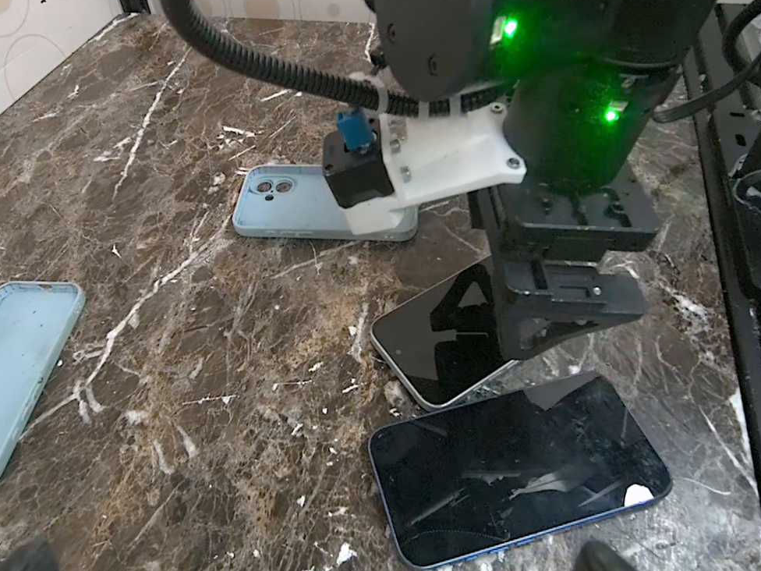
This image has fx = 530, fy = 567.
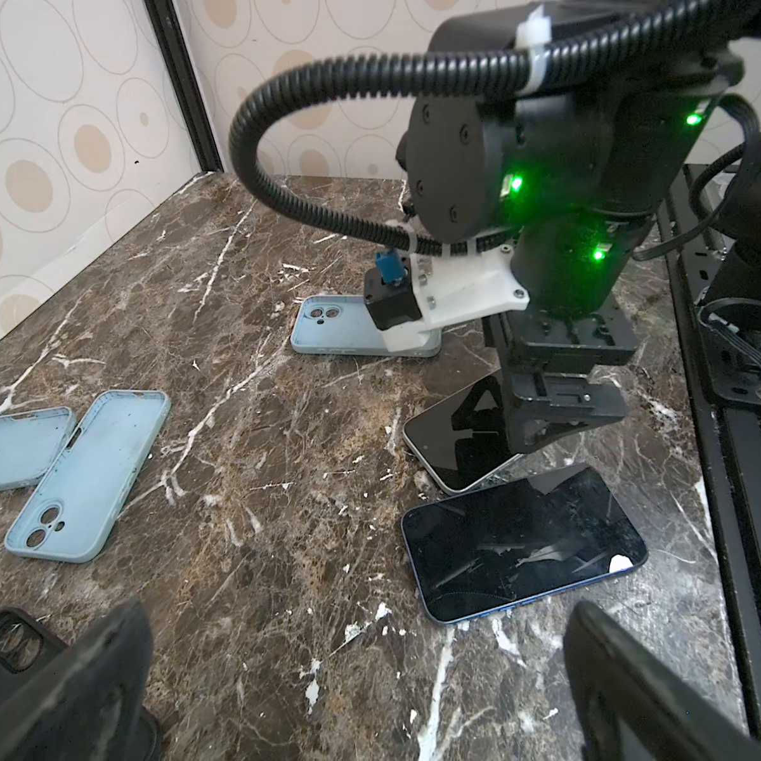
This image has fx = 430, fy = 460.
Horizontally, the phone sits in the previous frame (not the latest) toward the right.
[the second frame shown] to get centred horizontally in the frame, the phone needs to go left.
